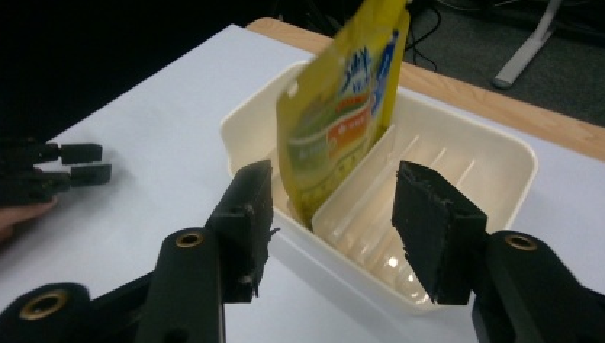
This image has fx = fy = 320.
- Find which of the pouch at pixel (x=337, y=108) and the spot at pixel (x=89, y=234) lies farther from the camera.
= spot at pixel (x=89, y=234)
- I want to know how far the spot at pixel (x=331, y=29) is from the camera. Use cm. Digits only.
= 143.2
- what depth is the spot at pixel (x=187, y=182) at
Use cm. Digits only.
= 37.0
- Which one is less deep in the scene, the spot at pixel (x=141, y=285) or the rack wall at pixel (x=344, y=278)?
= spot at pixel (x=141, y=285)
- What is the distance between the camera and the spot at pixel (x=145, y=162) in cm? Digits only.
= 39.8
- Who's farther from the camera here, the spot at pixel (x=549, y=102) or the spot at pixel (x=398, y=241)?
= spot at pixel (x=549, y=102)
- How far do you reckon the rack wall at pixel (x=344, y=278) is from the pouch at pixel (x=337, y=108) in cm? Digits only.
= 15.4
